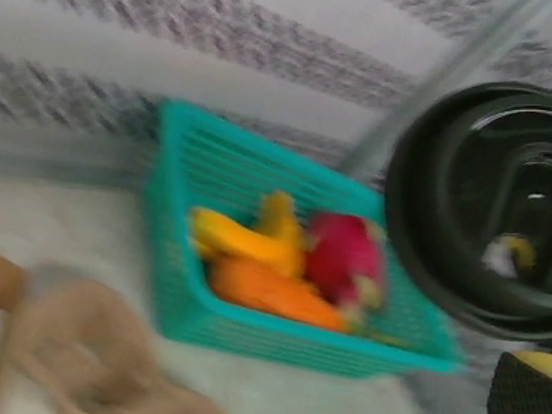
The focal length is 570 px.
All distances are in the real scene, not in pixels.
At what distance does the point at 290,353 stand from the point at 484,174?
16.12 inches

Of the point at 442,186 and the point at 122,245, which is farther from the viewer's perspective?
the point at 122,245

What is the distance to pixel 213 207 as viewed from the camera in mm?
695

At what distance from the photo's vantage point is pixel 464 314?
19.9cm

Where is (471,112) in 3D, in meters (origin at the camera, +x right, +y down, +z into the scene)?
(0.065, -0.032, 0.198)

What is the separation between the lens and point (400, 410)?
70.2cm

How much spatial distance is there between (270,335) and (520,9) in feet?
1.715

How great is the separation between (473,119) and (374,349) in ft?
1.310

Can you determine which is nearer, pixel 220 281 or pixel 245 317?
pixel 245 317

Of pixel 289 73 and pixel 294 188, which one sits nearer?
pixel 289 73

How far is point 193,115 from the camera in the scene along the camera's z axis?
606 millimetres

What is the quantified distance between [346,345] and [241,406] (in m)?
0.113

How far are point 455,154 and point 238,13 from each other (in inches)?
15.92

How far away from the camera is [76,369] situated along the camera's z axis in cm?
44.4

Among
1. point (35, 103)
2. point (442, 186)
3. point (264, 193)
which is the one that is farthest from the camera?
point (264, 193)

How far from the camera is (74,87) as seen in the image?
1.716 ft

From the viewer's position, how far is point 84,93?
53.6 centimetres

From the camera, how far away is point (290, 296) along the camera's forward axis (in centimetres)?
54.6

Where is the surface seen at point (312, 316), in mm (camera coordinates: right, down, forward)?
(33, 103, 555)

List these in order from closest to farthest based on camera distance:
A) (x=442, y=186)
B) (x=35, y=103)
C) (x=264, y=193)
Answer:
(x=442, y=186) → (x=35, y=103) → (x=264, y=193)

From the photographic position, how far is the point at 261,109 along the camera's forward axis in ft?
2.276

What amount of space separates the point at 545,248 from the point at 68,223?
0.438 m

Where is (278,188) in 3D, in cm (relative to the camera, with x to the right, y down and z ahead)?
(0.2, -2.3, 71.8)
